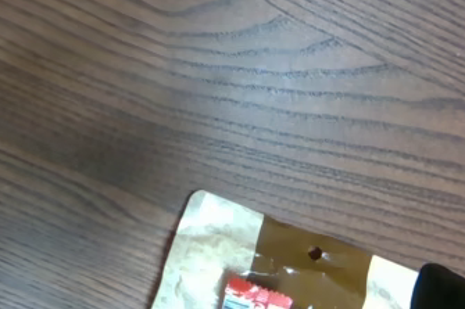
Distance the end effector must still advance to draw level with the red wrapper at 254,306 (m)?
about 0.095 m

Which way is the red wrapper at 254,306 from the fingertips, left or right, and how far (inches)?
1.7 in right

